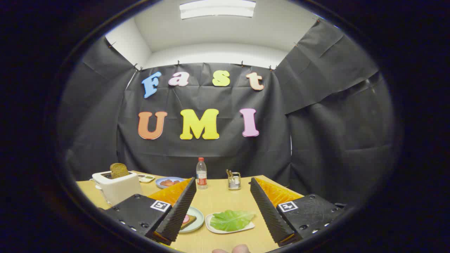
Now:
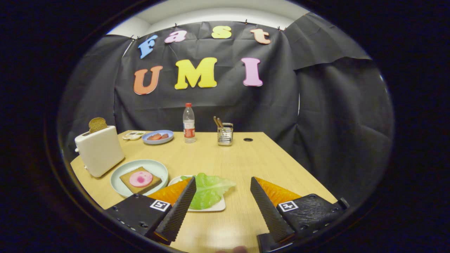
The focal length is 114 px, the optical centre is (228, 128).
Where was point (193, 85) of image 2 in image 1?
[197, 136]
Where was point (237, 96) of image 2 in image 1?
[237, 147]
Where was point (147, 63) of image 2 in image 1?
[152, 105]
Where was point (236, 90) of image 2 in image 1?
[236, 141]
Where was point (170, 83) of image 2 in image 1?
[175, 132]
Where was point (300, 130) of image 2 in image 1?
[294, 167]
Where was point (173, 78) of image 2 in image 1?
[179, 127]
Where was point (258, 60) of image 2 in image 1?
[254, 110]
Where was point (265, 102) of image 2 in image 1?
[262, 148]
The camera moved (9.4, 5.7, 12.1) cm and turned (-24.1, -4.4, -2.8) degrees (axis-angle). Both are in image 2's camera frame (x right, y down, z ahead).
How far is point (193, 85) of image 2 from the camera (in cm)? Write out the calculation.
In image 1: (197, 136)
Lens distortion: too large to triangulate
Depth by eye ≈ 84.1 cm
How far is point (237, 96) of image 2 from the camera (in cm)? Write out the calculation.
In image 1: (237, 147)
Lens distortion: too large to triangulate
Depth by eye ≈ 89.2 cm
